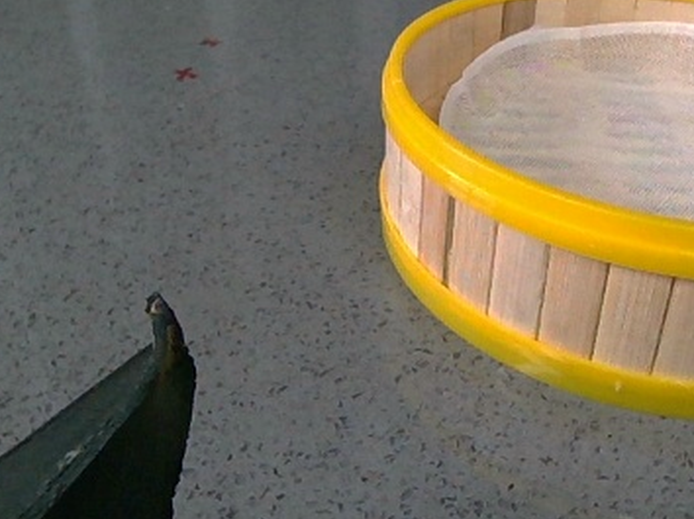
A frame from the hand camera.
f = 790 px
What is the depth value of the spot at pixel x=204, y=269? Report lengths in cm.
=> 29.4 centimetres
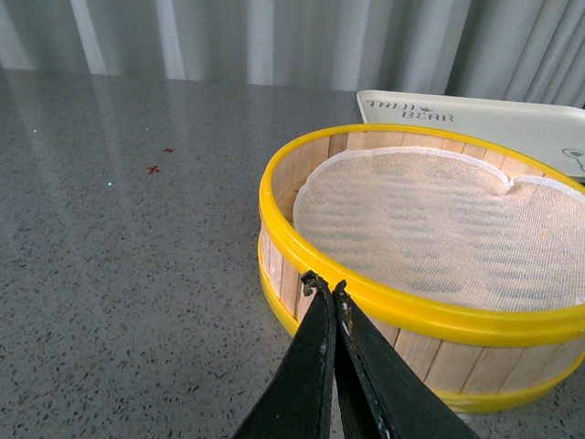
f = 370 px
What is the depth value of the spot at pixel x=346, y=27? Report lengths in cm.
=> 59.1 centimetres
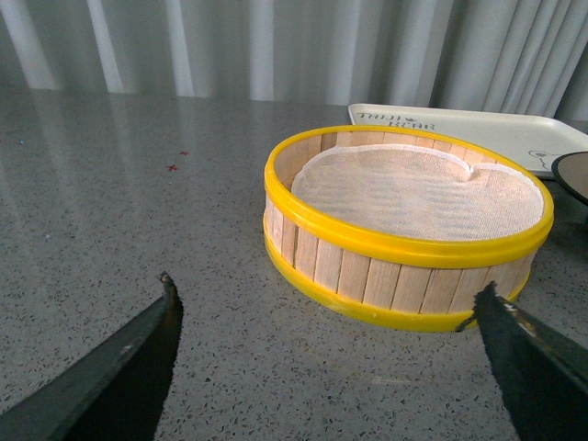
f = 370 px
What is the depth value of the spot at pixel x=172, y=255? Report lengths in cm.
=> 28.7 centimetres
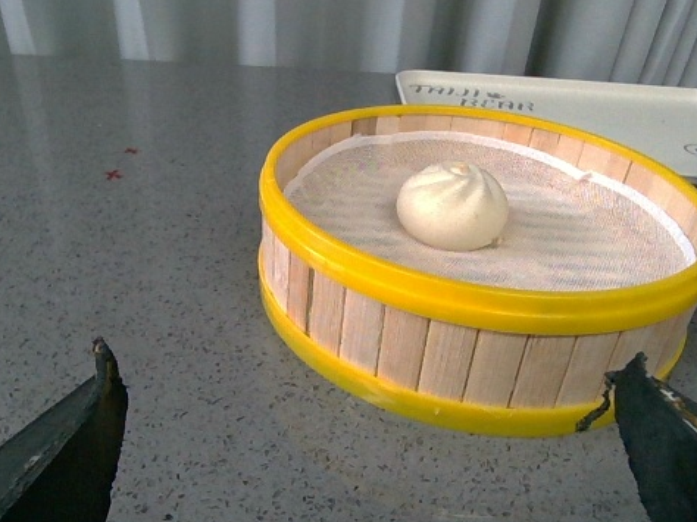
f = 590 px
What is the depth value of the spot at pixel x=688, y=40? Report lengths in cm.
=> 71.7 centimetres
